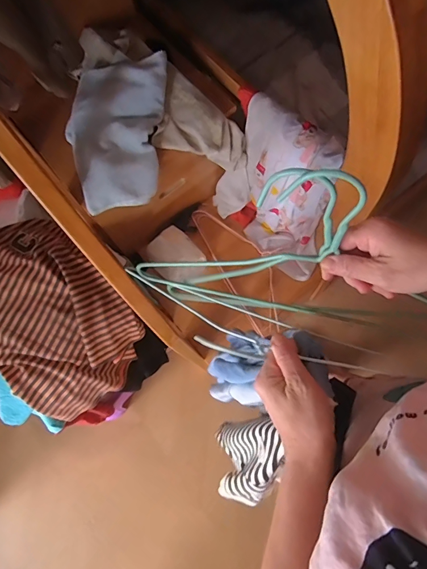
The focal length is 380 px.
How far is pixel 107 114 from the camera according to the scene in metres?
0.789

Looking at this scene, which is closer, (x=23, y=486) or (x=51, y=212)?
(x=51, y=212)

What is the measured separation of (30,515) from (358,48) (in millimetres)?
1343

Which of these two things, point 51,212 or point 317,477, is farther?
point 51,212

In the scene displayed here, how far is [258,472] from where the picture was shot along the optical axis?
1.833ft

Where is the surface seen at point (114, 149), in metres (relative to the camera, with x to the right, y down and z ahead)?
(-0.203, -0.276, 0.782)

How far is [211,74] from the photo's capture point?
895 mm

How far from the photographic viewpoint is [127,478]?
3.784 ft

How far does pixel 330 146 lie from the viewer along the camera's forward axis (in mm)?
720

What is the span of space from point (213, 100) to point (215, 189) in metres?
0.242

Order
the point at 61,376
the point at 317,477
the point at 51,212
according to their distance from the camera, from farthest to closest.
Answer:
the point at 61,376 > the point at 51,212 > the point at 317,477

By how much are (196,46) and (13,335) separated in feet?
2.430

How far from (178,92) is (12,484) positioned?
45.75 inches

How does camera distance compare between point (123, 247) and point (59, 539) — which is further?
point (59, 539)

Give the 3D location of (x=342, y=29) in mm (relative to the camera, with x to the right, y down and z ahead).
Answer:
(160, -319, 477)

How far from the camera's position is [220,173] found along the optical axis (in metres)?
1.006

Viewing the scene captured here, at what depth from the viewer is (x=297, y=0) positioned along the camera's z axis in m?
1.068

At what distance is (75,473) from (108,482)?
0.330 ft

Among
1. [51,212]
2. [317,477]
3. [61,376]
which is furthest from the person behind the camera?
[61,376]

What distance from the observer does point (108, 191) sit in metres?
0.761

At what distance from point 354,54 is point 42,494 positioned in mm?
1301

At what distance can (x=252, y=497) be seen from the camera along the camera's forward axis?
62.9 cm

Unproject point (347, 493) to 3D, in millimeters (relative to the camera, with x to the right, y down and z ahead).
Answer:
(88, 137, 251)
